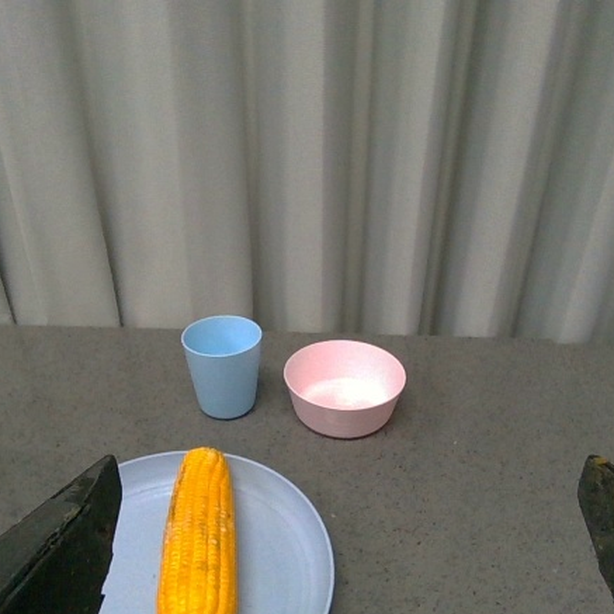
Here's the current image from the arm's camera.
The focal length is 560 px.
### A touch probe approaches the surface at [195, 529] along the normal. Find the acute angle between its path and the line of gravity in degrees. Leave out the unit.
3

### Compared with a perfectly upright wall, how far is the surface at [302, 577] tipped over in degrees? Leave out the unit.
68

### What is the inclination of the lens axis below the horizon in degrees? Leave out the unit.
27

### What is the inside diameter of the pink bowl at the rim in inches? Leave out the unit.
4.5

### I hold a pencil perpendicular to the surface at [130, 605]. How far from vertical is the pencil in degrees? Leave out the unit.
2

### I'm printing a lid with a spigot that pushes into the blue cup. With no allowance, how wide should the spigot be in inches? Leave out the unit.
3.0

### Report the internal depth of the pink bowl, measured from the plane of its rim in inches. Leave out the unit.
1.6

